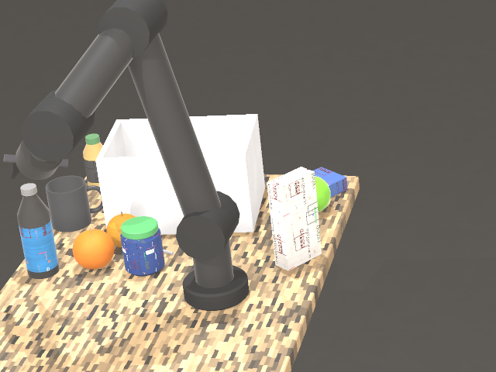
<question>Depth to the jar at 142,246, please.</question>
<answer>279 centimetres</answer>
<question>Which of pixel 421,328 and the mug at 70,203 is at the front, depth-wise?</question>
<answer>the mug at 70,203</answer>
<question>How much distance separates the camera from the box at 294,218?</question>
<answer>276 centimetres</answer>
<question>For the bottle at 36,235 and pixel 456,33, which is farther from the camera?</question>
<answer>pixel 456,33</answer>
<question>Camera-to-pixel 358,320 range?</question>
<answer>439 centimetres</answer>
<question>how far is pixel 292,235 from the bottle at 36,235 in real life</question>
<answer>49 centimetres</answer>
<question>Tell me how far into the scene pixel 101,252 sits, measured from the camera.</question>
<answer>283 centimetres</answer>
